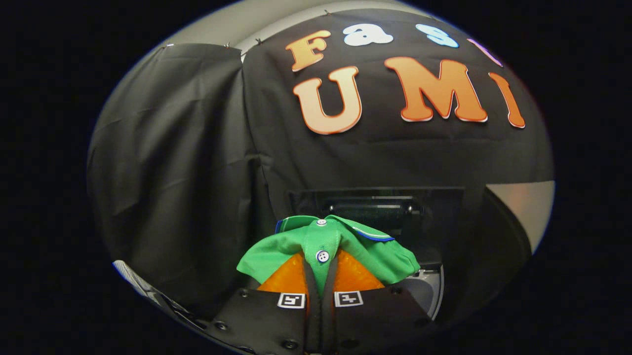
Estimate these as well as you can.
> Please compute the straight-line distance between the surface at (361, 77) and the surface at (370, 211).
~59.3 cm
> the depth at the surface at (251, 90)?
~72.8 cm
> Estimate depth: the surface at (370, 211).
~30.3 cm
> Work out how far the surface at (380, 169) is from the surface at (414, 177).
~13.9 cm
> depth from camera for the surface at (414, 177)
~55.6 cm
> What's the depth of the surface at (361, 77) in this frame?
~50.3 cm
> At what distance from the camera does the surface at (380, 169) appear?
~61.3 cm
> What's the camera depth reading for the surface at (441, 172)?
~49.4 cm
